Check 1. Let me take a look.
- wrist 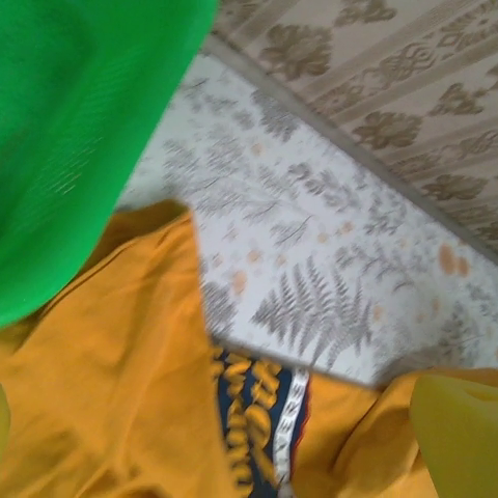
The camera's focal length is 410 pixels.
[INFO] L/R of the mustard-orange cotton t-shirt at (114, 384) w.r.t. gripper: left
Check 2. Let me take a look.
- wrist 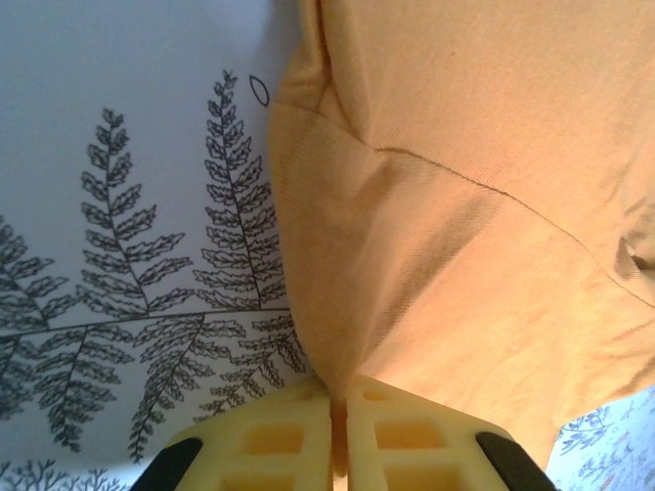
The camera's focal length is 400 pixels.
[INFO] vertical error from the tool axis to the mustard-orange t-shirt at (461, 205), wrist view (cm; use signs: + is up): 3.9
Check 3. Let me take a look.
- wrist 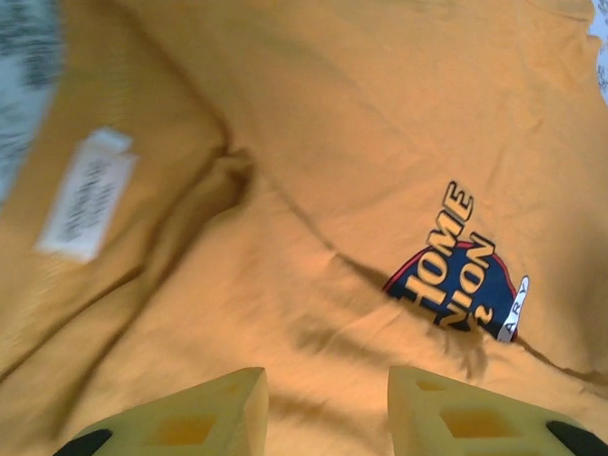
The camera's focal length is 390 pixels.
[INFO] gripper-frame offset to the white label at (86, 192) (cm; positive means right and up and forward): (-8.5, 2.8, 6.0)
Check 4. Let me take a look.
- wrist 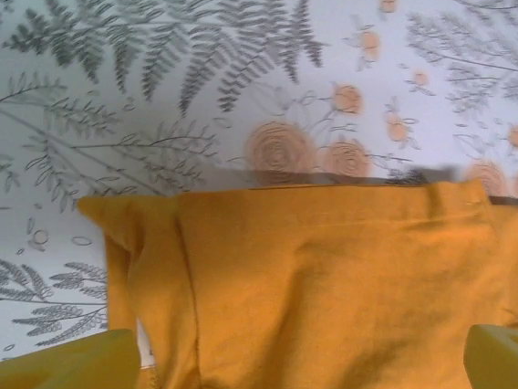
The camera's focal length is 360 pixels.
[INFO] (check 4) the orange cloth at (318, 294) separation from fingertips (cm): 8.4
